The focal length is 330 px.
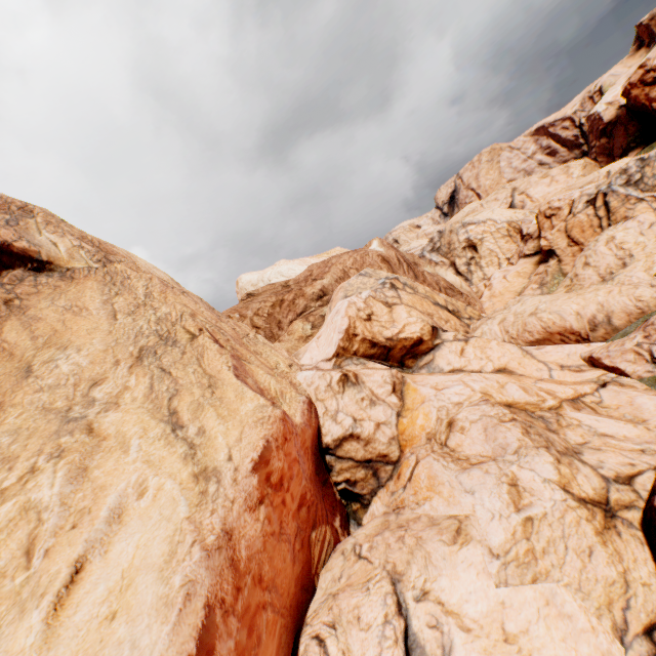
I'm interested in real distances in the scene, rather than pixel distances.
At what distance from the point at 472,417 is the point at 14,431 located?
37.4 feet

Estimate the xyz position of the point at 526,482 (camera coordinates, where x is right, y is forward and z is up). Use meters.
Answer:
(4.76, 7.88, -3.71)

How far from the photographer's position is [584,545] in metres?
6.79

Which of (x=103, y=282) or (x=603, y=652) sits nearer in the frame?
(x=603, y=652)

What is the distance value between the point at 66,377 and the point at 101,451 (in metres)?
2.89

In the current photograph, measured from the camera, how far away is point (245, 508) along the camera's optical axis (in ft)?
21.8

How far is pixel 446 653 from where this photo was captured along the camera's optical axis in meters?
6.73

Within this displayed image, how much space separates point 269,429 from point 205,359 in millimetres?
3230

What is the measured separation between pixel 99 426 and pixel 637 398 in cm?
1406

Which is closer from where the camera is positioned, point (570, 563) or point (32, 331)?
point (570, 563)

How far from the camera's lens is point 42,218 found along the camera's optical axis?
1394 centimetres

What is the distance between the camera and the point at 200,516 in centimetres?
607

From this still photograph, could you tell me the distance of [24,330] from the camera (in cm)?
973

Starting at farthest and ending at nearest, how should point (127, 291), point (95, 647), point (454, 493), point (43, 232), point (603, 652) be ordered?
point (43, 232) > point (127, 291) > point (454, 493) > point (603, 652) > point (95, 647)

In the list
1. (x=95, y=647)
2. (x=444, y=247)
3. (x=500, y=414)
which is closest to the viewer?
(x=95, y=647)

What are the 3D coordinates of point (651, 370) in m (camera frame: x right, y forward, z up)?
(10.11, 10.25, -1.33)

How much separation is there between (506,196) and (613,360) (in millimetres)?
60853

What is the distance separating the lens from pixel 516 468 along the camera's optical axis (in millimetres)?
8289

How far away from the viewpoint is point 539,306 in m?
14.2

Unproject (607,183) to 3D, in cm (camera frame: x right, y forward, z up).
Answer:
(2332, 2739, 1203)

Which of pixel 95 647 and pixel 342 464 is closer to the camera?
pixel 95 647

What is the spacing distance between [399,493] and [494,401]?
171 inches

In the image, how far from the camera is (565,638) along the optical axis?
20.3 ft
